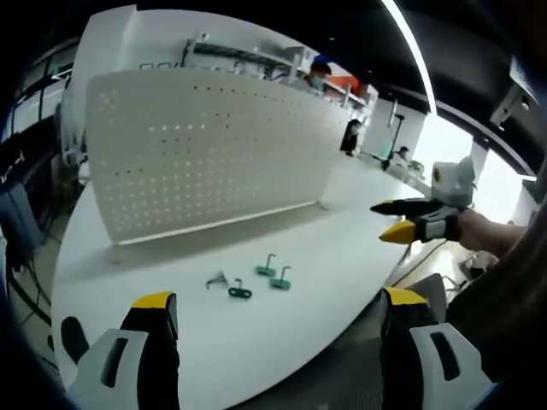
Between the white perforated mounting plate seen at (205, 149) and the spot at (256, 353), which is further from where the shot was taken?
Between the white perforated mounting plate seen at (205, 149) and the spot at (256, 353), the one that lies farther from the camera is the white perforated mounting plate seen at (205, 149).

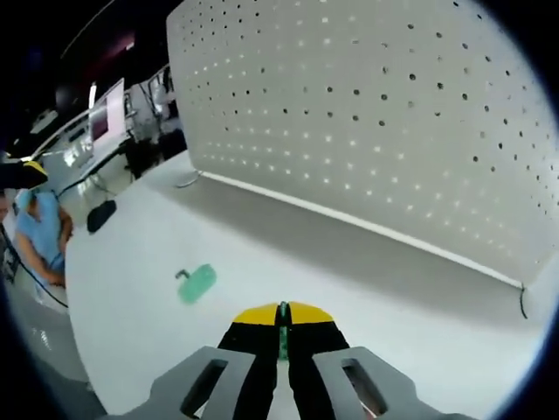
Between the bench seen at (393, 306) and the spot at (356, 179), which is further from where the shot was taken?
Between the bench seen at (393, 306) and the spot at (356, 179), the one that lies farther from the camera is the spot at (356, 179).

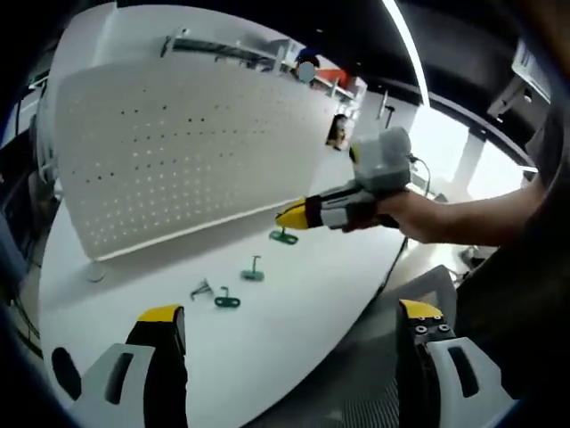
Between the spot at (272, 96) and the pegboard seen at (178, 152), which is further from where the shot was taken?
Between the spot at (272, 96) and the pegboard seen at (178, 152), the one that lies farther from the camera is the spot at (272, 96).

